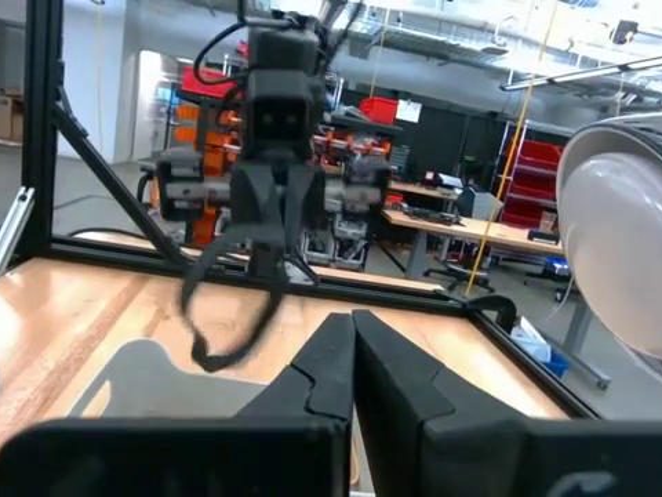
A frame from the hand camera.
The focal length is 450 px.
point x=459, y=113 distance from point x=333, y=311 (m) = 4.14
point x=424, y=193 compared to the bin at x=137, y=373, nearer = bin at x=137, y=373
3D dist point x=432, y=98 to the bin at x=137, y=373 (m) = 4.76
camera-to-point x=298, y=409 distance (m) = 0.06
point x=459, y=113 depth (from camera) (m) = 4.38
